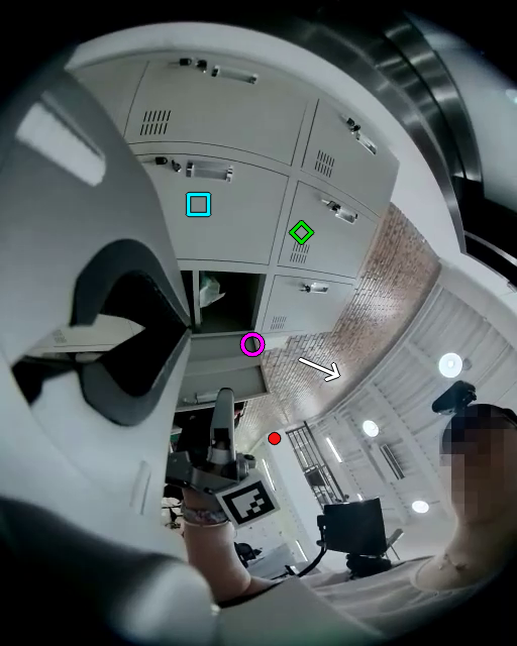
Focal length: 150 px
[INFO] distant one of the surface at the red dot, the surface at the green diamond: surface at the red dot
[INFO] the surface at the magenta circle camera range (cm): 59.6
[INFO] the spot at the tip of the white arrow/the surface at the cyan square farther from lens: spot at the tip of the white arrow
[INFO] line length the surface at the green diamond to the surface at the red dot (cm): 507.0
